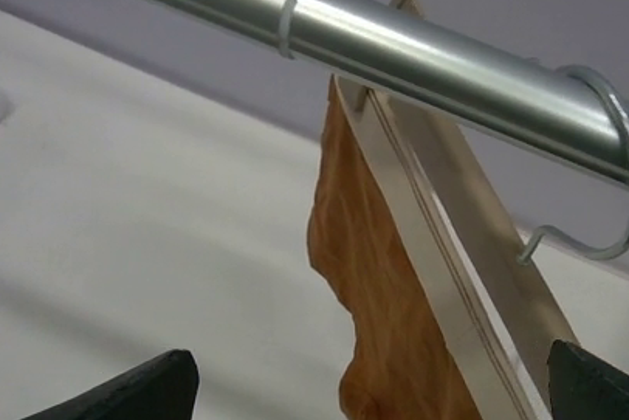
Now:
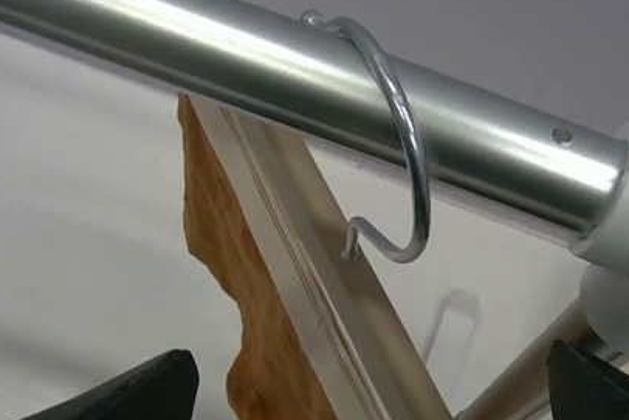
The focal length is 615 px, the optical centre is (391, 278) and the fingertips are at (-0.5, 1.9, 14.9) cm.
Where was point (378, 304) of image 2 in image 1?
[549, 307]
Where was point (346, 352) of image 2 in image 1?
[501, 352]
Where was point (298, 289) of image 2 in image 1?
[451, 295]
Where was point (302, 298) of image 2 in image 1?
[456, 303]
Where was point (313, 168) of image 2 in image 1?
[489, 188]
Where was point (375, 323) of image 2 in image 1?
[545, 323]
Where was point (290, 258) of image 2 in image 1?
[447, 266]
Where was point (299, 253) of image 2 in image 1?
[459, 262]
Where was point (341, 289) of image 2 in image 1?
[514, 291]
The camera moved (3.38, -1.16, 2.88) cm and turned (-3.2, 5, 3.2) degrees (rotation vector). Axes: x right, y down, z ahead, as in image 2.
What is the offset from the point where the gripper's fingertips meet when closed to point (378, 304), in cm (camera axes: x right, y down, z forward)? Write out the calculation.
Same point in image 1: (549, 307)
Lens distortion: small
Corrected for the turn = (549, 307) rotated by (3.2, -5, -3.2) degrees = (493, 265)
Disparity in x = 493 − 378 = 115 px
Pixels from centre = 493 − 391 = 102 px
Depth = (focal length × move right − pixels from centre × move ahead) ÷ disparity = (615 × 3.38 − 102 × 2.88) ÷ 115 = (2078.7 − 293.76) ÷ 115 = 1784.94 ÷ 115 = 15.5 cm
Right of the camera = (x − centre x) × depth ÷ focal length = (378 − 391) × 15.5 ÷ 615 = -0.3 cm
Down from the camera = (y − centre y) × depth ÷ focal length = (304 − 278) × 15.5 ÷ 615 = 0.7 cm
From the fingertips = (right, down, depth) − fingertips = (-0.3, 0.7, 15.5) − (-0.5, 1.9, 14.9) = (0.2, -1.2, 0.6) cm
Is that point where the fingertips would close? maybe
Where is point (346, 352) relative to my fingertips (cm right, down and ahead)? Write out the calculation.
Same point in image 1: (501, 352)
Lens distortion: small
Corrected for the turn = (501, 352) rotated by (3.2, -5, -3.2) degrees = (449, 312)
Disparity in x = 449 − 346 = 103 px
Pixels from centre = 449 − 391 = 58 px
Depth = (focal length × move right − pixels from centre × move ahead) ÷ disparity = (615 × 3.38 − 58 × 2.88) ÷ 103 = (2078.7 − 167.04) ÷ 103 = 1911.66 ÷ 103 = 18.6 cm
Right of the camera = (x − centre x) × depth ÷ focal length = (346 − 391) × 18.6 ÷ 615 = -1.4 cm
Down from the camera = (y − centre y) × depth ÷ focal length = (352 − 278) × 18.6 ÷ 615 = 2.2 cm
From the fingertips = (right, down, depth) − fingertips = (-1.4, 2.2, 18.6) − (-0.5, 1.9, 14.9) = (-0.9, 0.3, 3.7) cm
Is that point where the fingertips would close? no
